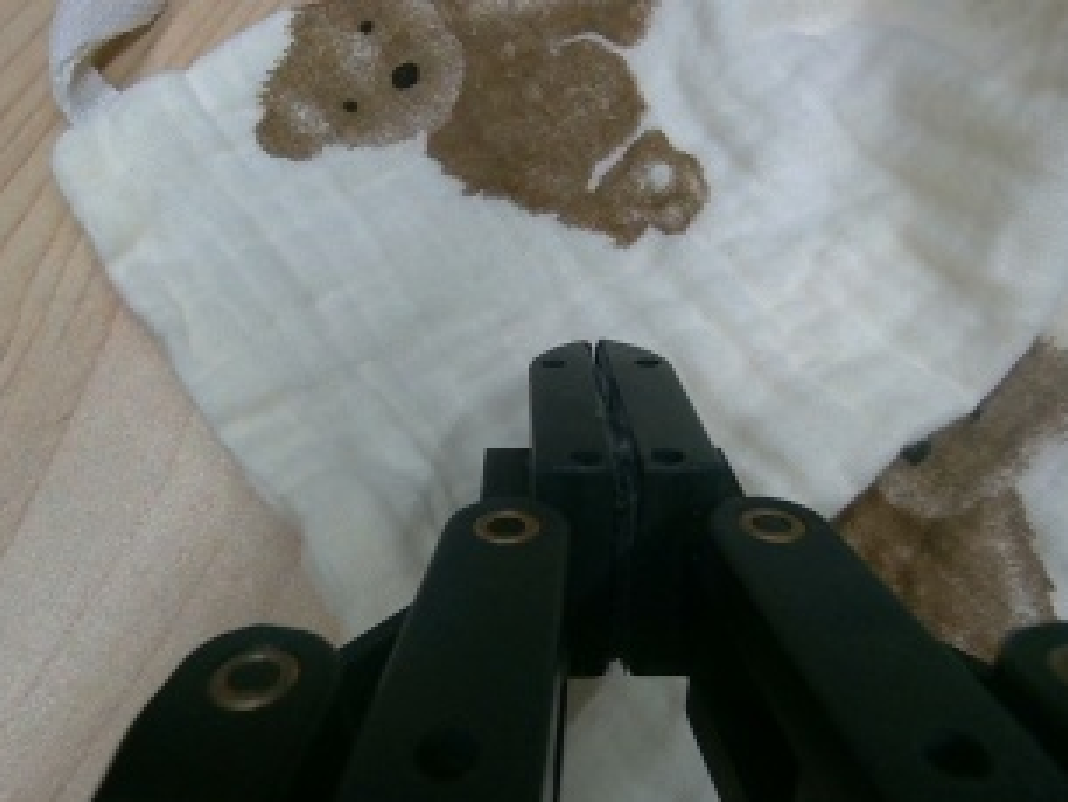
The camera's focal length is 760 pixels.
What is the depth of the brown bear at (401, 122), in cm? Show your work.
Physical size ≈ 6.2 cm
Opposite edges: (260, 122), (639, 122)
Apparent size = 639 - 260 = 379 px
Distance from the camera = focal length × physical size / apparent size = 760 × 6.2 / 379 = 12.4 cm
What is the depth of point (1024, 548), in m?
0.098
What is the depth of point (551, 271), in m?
0.120
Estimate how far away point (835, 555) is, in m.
0.069
